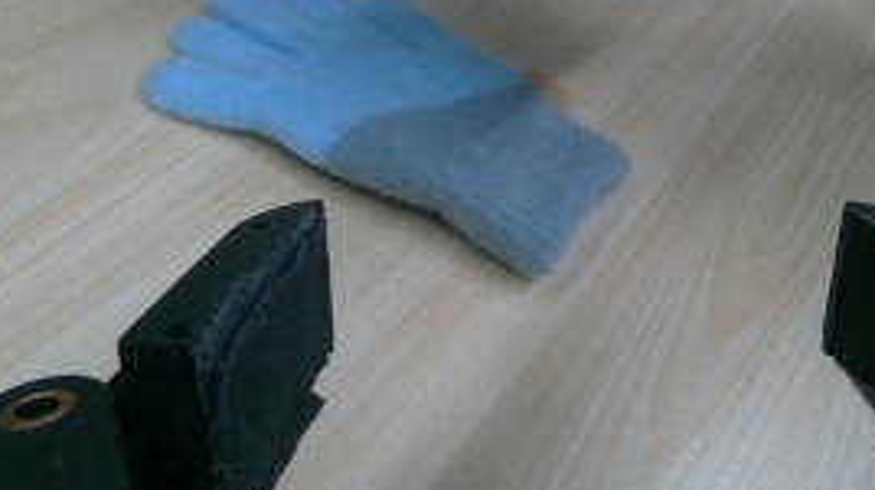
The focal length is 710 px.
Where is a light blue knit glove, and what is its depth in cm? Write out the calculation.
Position in the image: (318, 70)
Opposite edges: (197, 17), (603, 197)
Apparent span = √((603 - 197)² + (197 - 17)²) = 444 px
Physical span ≈ 13.3 cm
Distance from the camera = focal length · physical span / apparent span = 710 · 13.3 / 444 = 21.3 cm
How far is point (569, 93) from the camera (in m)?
0.242
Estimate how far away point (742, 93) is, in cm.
27.0
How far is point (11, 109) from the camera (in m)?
0.180
